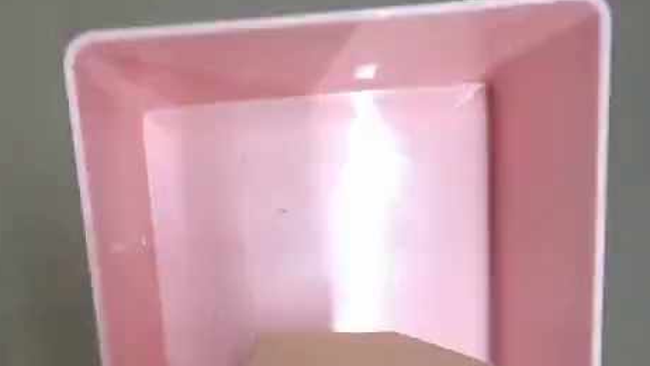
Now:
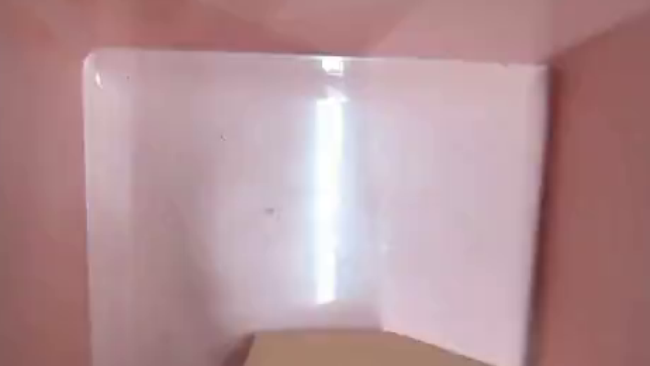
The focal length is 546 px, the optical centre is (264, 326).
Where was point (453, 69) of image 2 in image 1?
[412, 93]
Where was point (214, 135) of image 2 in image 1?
[238, 160]
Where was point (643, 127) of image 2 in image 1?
[543, 128]
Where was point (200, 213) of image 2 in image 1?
[232, 217]
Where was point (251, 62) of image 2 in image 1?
[261, 105]
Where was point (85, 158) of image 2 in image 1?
[148, 185]
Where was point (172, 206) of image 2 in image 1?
[212, 214]
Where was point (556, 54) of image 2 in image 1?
[489, 73]
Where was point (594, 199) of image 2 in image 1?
[521, 181]
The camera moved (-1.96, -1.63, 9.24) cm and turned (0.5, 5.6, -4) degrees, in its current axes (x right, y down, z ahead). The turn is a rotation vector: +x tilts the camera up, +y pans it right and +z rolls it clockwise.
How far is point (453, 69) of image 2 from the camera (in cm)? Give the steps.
In image 1: (412, 93)
Lens distortion: small
Corrected for the turn = (412, 93) rotated by (-0.5, -5.6, 4) degrees = (371, 113)
Shift in x = 371 − 453 = -82 px
Pixels from centre = 371 − 264 = 107 px
Depth = (focal length × move right − pixels from centre × move ahead) / shift = (546 × (-1.96) − 107 × 9.24) / (-82) = (-1070.16 − 988.68) / (-82) = -2058.84 / (-82) = 25.1 cm
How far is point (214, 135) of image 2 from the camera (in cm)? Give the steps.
In image 1: (238, 160)
Lens distortion: small
Corrected for the turn = (238, 160) rotated by (-0.5, -5.6, 4) degrees = (196, 161)
Shift in y = 161 − 135 = 26 px
Pixels from centre = 161 − 326 = -165 px
Depth = (focal length × move down − pixels from centre × move ahead) / shift = (546 × (-1.63) − (-165) × 9.24) / 26 = (-889.98 − (-1524.6)) / 26 = 634.62 / 26 = 24.4 cm
